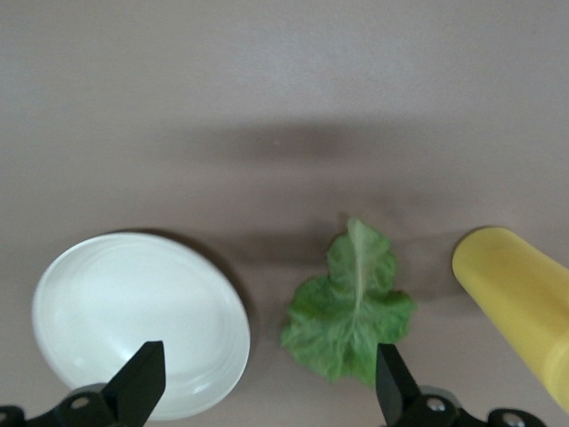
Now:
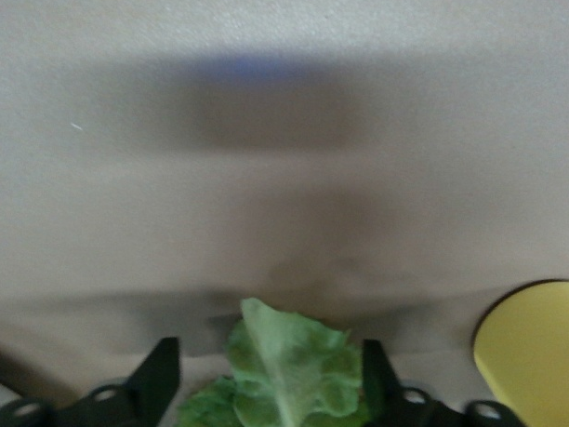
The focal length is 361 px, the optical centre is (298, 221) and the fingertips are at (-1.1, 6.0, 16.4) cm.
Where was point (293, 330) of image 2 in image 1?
[368, 235]
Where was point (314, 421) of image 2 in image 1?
[370, 293]
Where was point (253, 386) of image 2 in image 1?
[339, 275]
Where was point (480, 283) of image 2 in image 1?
[454, 226]
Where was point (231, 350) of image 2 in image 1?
[332, 253]
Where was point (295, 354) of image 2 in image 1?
[367, 248]
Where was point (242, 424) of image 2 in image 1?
[333, 294]
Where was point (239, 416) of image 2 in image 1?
[332, 290]
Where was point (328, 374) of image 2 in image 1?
[379, 265]
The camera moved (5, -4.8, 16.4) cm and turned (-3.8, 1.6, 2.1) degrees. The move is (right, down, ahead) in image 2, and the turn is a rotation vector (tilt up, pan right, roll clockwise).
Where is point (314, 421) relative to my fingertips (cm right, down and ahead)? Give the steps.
Match in image 1: (370, 293)
Lens distortion: small
Without the rotation = (370, 293) rotated by (3.8, -1.6, -2.1) degrees = (361, 266)
Shift in y = 266 - 421 = -155 px
Pixels from centre = 266 - 221 = 45 px
Depth = (focal length * move down - pixels from centre * move ahead) / shift = (361 * (-4.8) - 45 * 16.4) / (-155) = (-1732.8 - 738) / (-155) = -2470.8 / (-155) = 15.9 cm
Right of the camera = (x - centre x) * depth / focal length = (314 - 298) * 15.9 / 361 = 0.7 cm
Down from the camera = (y - centre y) * depth / focal length = (421 - 221) * 15.9 / 361 = 8.8 cm
From the fingertips = (right, down, depth) - fingertips = (0.7, 8.8, 15.9) - (-1.1, 6.0, 16.4) = (1.8, 2.8, -0.5) cm
Between the fingers? no
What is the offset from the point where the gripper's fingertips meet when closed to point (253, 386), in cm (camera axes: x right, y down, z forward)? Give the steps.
Match in image 1: (339, 275)
Lens distortion: small
Without the rotation = (339, 275) rotated by (3.8, -1.6, -2.1) degrees = (330, 249)
Shift in y = 249 - 386 = -137 px
Pixels from centre = 249 - 221 = 28 px
Depth = (focal length * move down - pixels from centre * move ahead) / shift = (361 * (-4.8) - 28 * 16.4) / (-137) = (-1732.8 - 459.2) / (-137) = -2192 / (-137) = 16.0 cm
Right of the camera = (x - centre x) * depth / focal length = (253 - 298) * 16.0 / 361 = -2.0 cm
Down from the camera = (y - centre y) * depth / focal length = (386 - 221) * 16.0 / 361 = 7.3 cm
From the fingertips = (right, down, depth) - fingertips = (-2.0, 7.3, 16.0) - (-1.1, 6.0, 16.4) = (-0.9, 1.3, -0.4) cm
Between the fingers? maybe
